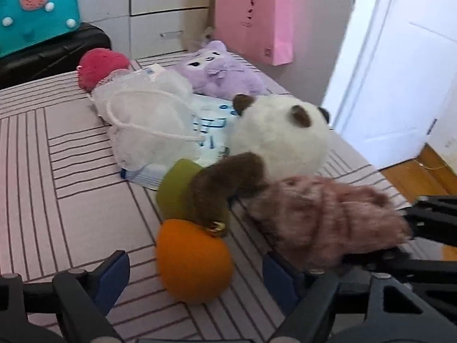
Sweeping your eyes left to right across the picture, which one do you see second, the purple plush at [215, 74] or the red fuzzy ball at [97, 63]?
the purple plush
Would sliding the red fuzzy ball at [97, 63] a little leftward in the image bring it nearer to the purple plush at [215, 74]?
no
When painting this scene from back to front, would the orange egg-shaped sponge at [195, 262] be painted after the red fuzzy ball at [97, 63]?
yes
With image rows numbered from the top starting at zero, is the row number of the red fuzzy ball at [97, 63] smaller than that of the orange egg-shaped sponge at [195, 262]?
yes
